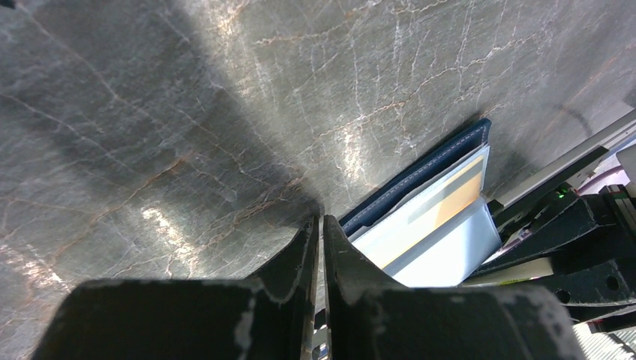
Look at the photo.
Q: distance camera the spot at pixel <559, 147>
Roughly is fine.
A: 29cm
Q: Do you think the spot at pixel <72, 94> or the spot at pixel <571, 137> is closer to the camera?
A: The spot at pixel <72, 94>
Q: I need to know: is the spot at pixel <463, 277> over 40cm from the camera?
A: No
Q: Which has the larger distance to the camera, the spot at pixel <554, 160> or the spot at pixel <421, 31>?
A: The spot at pixel <554, 160>
